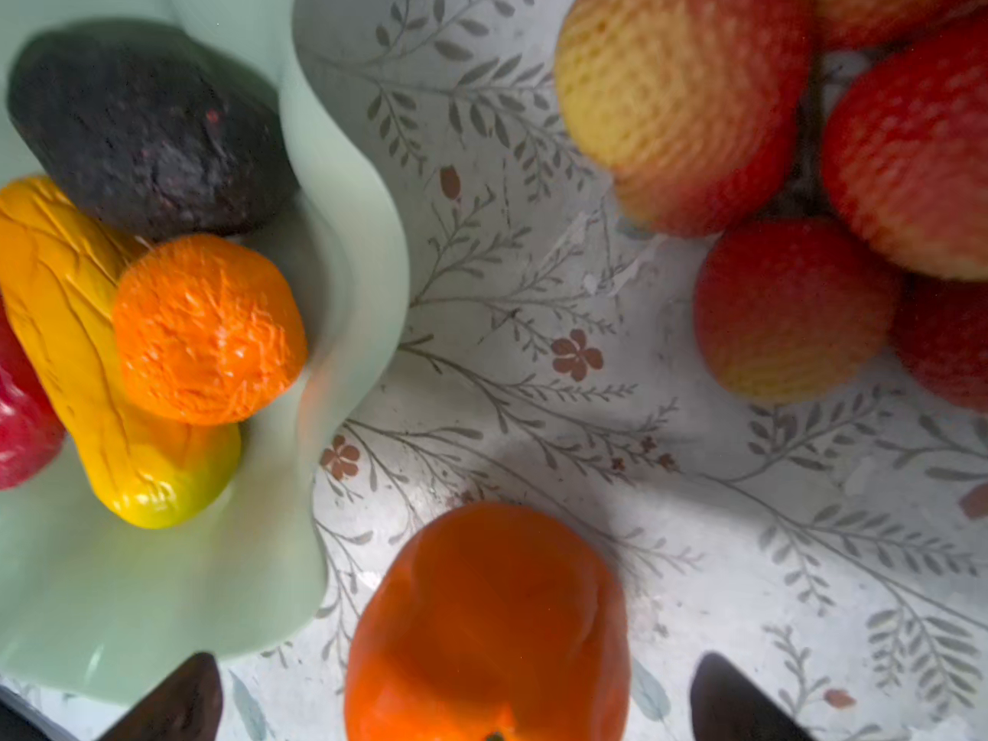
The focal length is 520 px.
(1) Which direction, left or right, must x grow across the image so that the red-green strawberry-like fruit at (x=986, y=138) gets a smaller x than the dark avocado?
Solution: Left.
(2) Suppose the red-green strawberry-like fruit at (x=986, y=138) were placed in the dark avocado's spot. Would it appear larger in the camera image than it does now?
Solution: No.
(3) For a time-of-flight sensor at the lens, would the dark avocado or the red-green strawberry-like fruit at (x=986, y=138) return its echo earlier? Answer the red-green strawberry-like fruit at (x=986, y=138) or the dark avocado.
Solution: The red-green strawberry-like fruit.
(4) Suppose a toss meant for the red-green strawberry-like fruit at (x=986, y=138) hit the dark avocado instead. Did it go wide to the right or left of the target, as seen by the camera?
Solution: Left.
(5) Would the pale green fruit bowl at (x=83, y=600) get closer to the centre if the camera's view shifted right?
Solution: No.
